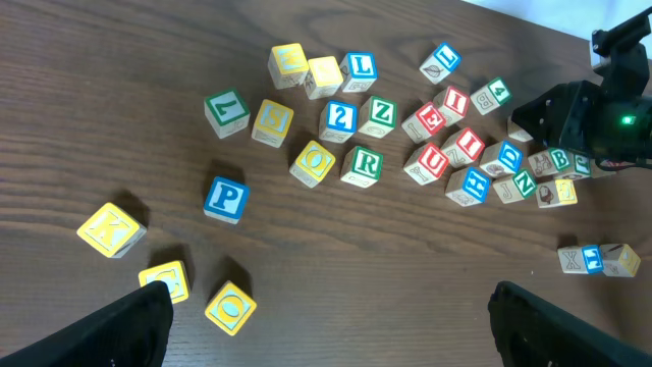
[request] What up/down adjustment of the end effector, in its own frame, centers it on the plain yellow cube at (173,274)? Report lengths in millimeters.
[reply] Move 99 millimeters down.
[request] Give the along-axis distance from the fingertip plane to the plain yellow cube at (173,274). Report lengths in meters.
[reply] Still 0.122 meters.
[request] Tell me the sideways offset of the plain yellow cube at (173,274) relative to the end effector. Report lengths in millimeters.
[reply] 116 millimeters to the left, more or less.
